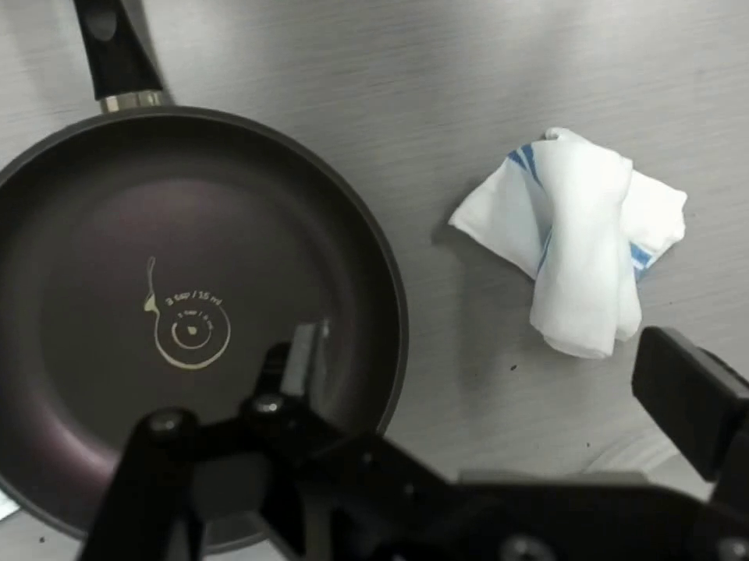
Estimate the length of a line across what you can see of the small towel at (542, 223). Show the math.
Physical size ≈ 13.8 cm
Endpoints: (479, 184), (636, 281)
Size in pixels = √((636 - 479)² + (281 - 184)²) = 185 px
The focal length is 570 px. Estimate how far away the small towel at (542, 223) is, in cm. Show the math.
Depth = focal length · physical size / size in pixels = 570 · 13.8 / 185 = 42.5 cm
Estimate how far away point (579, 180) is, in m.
0.39
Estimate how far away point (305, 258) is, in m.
0.45
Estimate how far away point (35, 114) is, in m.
0.42
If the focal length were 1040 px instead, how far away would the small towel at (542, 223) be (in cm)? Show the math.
Depth = focal length · physical size / size in pixels = 1040 · 13.8 / 185 = 77.6 cm
